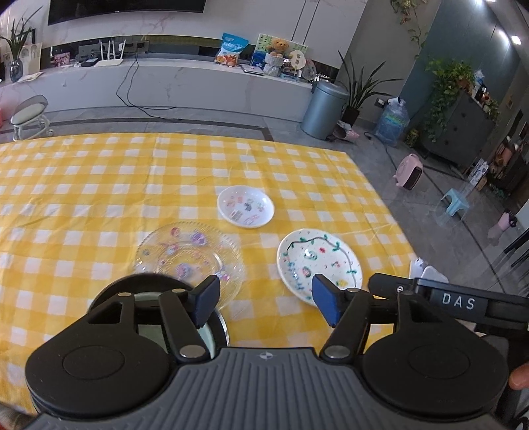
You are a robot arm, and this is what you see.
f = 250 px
* **width across the small white dish:** 97 mm.
